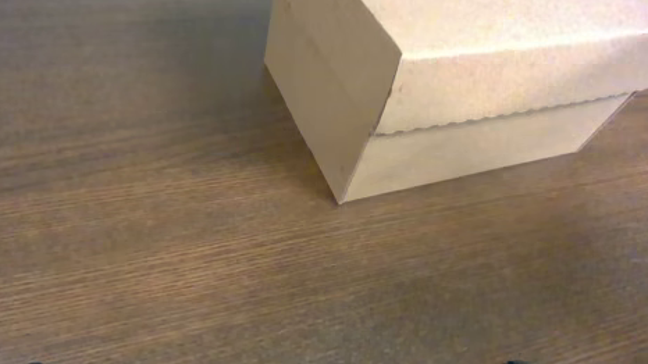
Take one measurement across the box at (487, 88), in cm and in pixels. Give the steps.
True span ≈ 21.3 cm
Opposite edges: (280, 88), (641, 88)
Span in the image = 641 − 280 = 361 px
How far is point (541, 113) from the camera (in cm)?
25.2
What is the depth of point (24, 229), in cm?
22.0
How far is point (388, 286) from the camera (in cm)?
23.4
